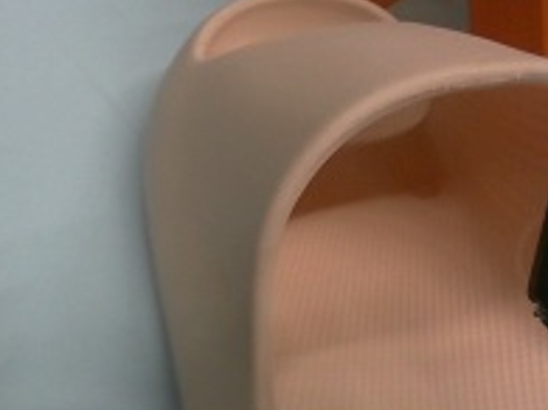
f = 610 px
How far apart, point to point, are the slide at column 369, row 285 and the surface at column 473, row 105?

About 0.060 metres.

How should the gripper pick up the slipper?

Pinch the edge of its strap gently, with one finger inside the opening and one outside, then lift slowly.

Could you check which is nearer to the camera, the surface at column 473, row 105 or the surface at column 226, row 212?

The surface at column 226, row 212.

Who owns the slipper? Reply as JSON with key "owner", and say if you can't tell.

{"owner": "can't tell from the photo"}

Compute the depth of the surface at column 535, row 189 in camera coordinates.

That's 0.172 metres.

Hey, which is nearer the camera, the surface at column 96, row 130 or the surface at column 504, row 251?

Looks like the surface at column 504, row 251.

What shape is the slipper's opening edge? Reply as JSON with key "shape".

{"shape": "curved"}

